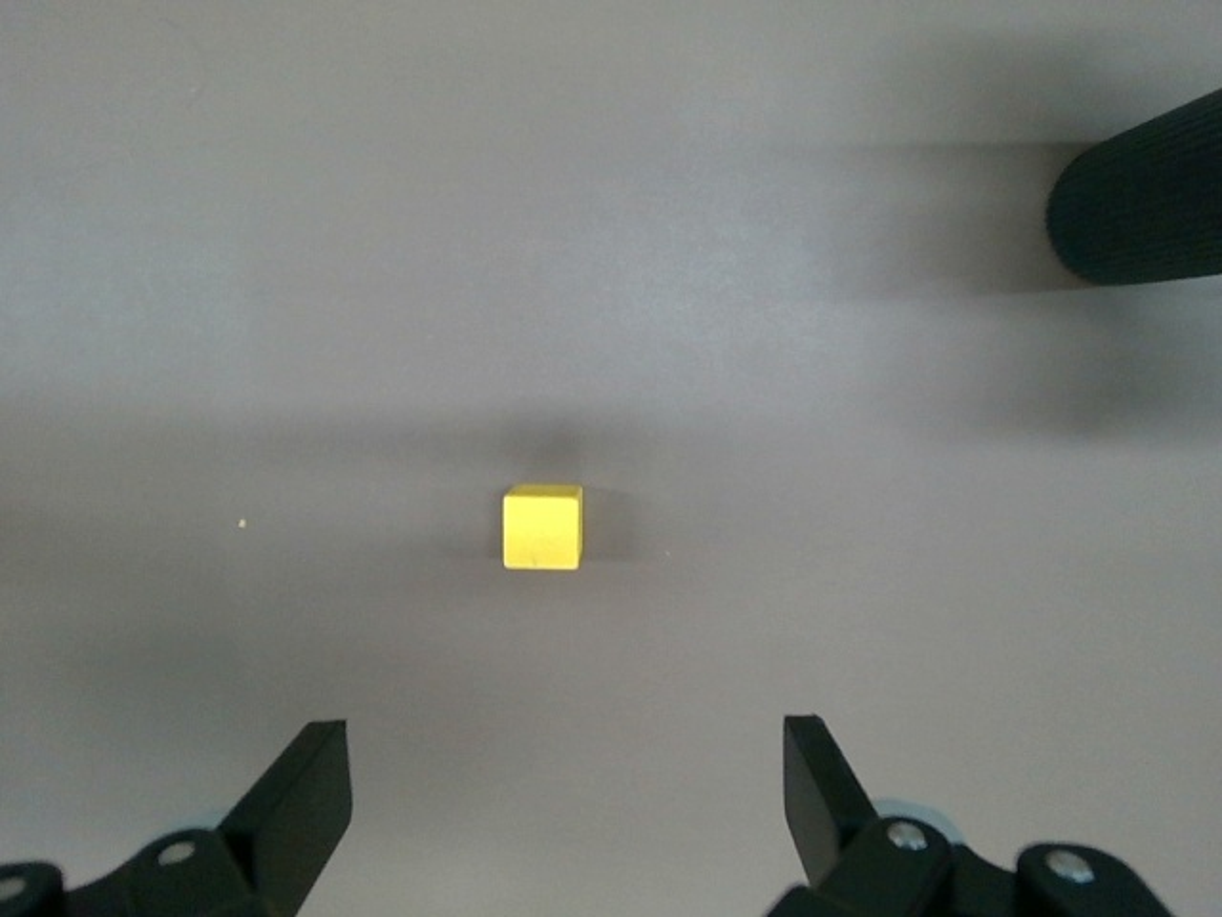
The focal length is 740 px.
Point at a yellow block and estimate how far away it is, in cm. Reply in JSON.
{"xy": [541, 511], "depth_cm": 48.7}
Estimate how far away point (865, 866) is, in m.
0.099
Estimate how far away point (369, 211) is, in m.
0.506
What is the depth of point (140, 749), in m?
0.570
